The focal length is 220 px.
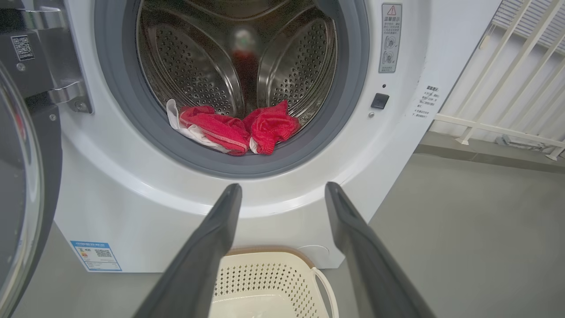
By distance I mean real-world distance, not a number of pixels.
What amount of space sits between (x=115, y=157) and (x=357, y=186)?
387 millimetres

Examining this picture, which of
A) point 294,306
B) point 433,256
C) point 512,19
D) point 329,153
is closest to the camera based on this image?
point 329,153

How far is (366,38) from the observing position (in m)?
0.26

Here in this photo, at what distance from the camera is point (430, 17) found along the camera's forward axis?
23.8 centimetres

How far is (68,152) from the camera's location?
27.4 centimetres

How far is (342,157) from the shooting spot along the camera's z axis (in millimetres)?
359

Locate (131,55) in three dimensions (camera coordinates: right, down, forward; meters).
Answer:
(-0.178, -0.137, 0.248)

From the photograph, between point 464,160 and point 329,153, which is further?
point 464,160

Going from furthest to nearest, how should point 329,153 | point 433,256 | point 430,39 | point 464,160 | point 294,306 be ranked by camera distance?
1. point 464,160
2. point 433,256
3. point 294,306
4. point 329,153
5. point 430,39

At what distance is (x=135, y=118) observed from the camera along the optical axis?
277 mm

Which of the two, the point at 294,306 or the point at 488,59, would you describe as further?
the point at 488,59

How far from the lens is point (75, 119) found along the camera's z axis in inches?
10.23

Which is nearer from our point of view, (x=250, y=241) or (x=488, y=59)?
(x=250, y=241)

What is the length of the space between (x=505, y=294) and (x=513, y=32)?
1.26m

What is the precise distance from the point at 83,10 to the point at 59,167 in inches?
6.42

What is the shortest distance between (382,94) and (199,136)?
0.948ft

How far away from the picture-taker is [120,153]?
0.30 m

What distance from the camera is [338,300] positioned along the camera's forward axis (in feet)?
1.74

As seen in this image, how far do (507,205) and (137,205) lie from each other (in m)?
1.54

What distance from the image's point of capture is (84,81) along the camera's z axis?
0.24m

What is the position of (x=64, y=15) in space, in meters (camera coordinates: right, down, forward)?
(-0.213, -0.153, 0.196)

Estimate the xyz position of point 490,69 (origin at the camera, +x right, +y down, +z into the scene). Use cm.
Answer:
(115.5, -56.9, 114.4)

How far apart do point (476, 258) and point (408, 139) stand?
0.70 m
